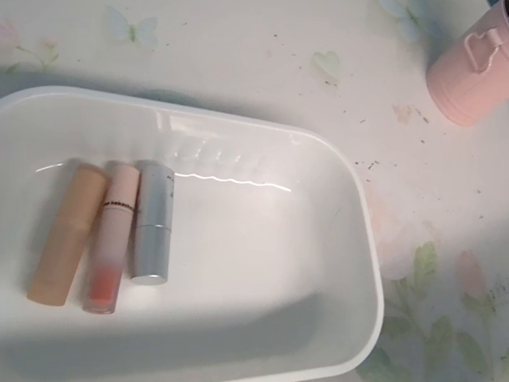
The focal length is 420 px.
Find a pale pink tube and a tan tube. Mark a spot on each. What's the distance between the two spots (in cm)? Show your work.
Pale pink tube: at (108, 257), depth ≈ 26.5 cm
Tan tube: at (87, 188), depth ≈ 27.2 cm
Gap in the image plane ≈ 4.4 cm
Depth gap = 27.2 - 26.5 = 0.7 cm
Straight-line distance = √(gap in the image plane² + depth gap²) = √(4.4² + 0.7²) = 4.5 cm
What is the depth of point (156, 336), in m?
0.278
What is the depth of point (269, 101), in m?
0.393
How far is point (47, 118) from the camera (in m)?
0.254
